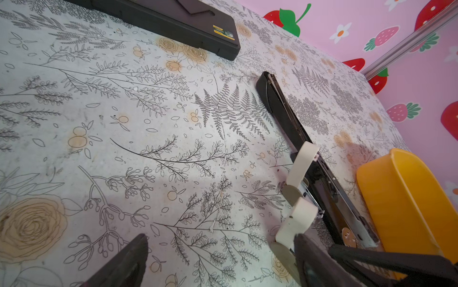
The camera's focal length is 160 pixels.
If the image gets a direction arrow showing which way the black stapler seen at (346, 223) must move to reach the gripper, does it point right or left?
Left
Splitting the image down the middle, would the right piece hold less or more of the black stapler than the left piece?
More
